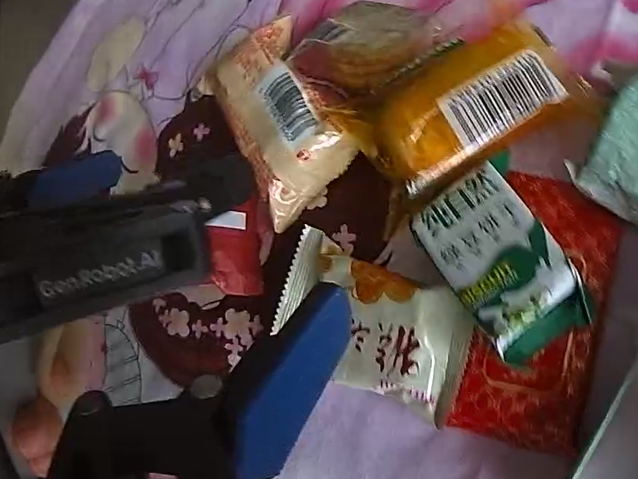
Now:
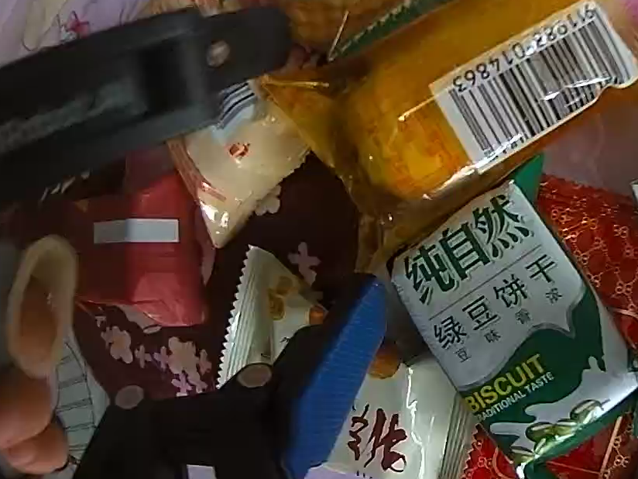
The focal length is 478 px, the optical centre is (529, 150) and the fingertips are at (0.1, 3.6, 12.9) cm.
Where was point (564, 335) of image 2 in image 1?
[524, 248]
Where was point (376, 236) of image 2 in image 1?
[402, 201]
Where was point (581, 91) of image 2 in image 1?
[528, 105]
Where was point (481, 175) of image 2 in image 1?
[469, 157]
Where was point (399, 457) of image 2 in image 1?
[414, 363]
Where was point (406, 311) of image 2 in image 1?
[421, 246]
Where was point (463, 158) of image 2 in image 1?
[458, 145]
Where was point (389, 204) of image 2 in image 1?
[411, 177]
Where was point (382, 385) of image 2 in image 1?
[402, 307]
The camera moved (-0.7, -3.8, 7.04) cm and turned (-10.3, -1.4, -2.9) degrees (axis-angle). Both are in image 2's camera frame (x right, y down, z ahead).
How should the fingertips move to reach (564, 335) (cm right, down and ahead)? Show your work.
In image 1: (524, 248)
Lens distortion: small
Without the rotation = (524, 248) rotated by (10.3, 1.4, 2.9) degrees = (533, 161)
Shift in y = 161 − 335 = -174 px
Pixels from centre = 161 − 150 = 11 px
Depth = (focal length × move down − pixels from centre × move ahead) / shift = (478 × (-3.8) − 11 × 7.04) / (-174) = (-1816.4 − 77.44) / (-174) = -1893.84 / (-174) = 10.9 cm
Right of the camera ≈ 0.8 cm
Down from the camera ≈ 4.4 cm
Offset = (right, down, depth) − fingertips = (0.8, 4.4, 10.9) − (0.1, 3.6, 12.9) = (0.7, 0.8, -2.0) cm
Is that point where the fingertips would close? yes
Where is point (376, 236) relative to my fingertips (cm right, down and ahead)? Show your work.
In image 1: (402, 201)
Lens distortion: small
Without the rotation = (402, 201) rotated by (10.3, 1.4, 2.9) degrees = (414, 109)
Shift in y = 109 − 236 = -127 px
Pixels from centre = 109 − 150 = -41 px
Depth = (focal length × move down − pixels from centre × move ahead) / shift = (478 × (-3.8) − (-41) × 7.04) / (-127) = (-1816.4 − (-288.64)) / (-127) = -1527.76 / (-127) = 12.0 cm
Right of the camera ≈ -4.0 cm
Down from the camera ≈ 2.3 cm
Offset = (right, down, depth) − fingertips = (-4.0, 2.3, 12.0) − (0.1, 3.6, 12.9) = (-4.1, -1.3, -0.9) cm
Is that point where the fingertips would close? maybe
